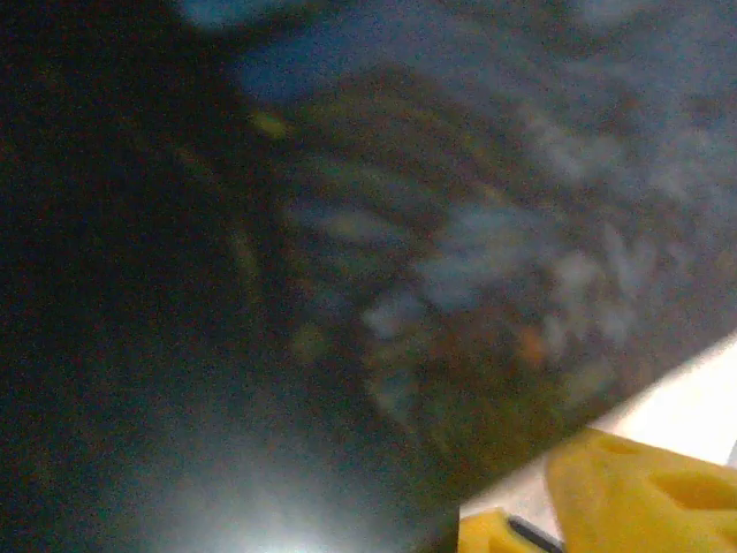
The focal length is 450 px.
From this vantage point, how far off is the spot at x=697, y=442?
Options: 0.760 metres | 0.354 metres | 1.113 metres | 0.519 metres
0.354 metres

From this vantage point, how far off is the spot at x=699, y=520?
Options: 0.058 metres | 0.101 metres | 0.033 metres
0.058 metres

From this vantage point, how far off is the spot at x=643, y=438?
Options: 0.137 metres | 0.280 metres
0.280 metres

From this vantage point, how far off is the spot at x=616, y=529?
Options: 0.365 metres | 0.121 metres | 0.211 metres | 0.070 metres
0.070 metres

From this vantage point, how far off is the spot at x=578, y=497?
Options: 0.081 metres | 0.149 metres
0.081 metres

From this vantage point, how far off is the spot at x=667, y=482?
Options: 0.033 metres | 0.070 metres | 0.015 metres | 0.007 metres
0.070 metres

